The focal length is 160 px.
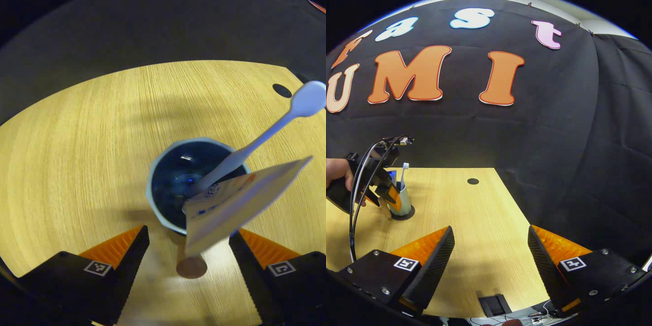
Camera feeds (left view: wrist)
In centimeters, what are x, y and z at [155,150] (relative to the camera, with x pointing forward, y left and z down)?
(24.5, 1.2, -2.2)

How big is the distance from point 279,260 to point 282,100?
0.371m

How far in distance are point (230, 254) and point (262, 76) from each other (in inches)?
18.33

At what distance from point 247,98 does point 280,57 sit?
276 mm

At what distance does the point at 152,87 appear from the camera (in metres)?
0.298

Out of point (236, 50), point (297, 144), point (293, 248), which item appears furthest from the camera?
point (236, 50)

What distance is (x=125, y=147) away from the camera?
0.253m

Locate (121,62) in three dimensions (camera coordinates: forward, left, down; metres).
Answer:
(0.303, 0.114, -0.276)

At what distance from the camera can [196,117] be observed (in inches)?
10.23

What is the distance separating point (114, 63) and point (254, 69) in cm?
37.5

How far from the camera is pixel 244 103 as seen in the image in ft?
0.865

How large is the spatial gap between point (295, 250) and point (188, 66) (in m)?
0.501

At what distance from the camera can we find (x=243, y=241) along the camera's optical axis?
0.101 metres

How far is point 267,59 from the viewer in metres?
0.294

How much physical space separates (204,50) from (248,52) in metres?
0.129

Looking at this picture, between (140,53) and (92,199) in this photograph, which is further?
(140,53)

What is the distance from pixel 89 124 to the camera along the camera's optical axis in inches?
10.96

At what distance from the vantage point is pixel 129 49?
0.267 meters

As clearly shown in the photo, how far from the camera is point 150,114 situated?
270 mm

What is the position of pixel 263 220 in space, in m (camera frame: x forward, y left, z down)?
(0.183, -0.143, 0.098)

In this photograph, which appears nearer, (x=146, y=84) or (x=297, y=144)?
(x=297, y=144)

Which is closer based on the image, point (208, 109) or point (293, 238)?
point (293, 238)

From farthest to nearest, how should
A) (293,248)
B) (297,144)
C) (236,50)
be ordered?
1. (236,50)
2. (297,144)
3. (293,248)
